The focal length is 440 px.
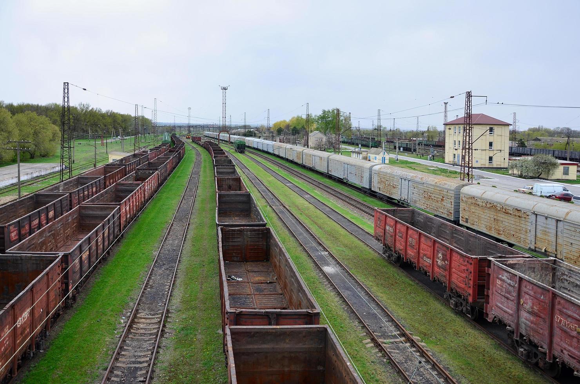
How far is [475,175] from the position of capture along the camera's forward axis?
54.6 m

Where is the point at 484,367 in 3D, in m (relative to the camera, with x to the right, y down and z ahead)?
(5.08, 4.58, 11.43)

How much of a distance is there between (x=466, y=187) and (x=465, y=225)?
86.2 inches

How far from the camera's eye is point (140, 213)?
1176 inches

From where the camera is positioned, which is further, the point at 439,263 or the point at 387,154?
the point at 387,154

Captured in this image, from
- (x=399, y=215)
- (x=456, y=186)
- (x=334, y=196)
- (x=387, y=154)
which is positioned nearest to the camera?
(x=399, y=215)

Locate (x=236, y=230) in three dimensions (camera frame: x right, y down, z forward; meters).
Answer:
(-2.16, 1.58, 17.78)

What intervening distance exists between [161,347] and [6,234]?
991 cm

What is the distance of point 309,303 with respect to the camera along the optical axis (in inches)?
408

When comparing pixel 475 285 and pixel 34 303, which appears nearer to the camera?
pixel 34 303

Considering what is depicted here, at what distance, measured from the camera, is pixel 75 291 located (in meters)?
14.9

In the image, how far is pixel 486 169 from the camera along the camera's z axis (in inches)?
2635

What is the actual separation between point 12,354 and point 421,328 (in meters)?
11.0

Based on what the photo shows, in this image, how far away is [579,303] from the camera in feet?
30.2

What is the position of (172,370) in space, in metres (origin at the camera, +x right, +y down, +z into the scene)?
(-2.99, 4.53, 11.11)

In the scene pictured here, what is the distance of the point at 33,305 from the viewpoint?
10.9 metres

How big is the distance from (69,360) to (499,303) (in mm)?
11603

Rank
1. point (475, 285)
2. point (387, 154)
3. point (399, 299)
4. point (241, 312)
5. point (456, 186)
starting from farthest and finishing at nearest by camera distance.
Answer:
point (387, 154) > point (456, 186) > point (399, 299) > point (475, 285) > point (241, 312)

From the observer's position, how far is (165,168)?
4697 centimetres

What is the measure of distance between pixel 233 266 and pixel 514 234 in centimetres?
1282

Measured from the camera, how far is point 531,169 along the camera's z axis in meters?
57.1

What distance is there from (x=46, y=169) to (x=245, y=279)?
49049 millimetres

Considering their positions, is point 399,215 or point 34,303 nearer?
point 34,303
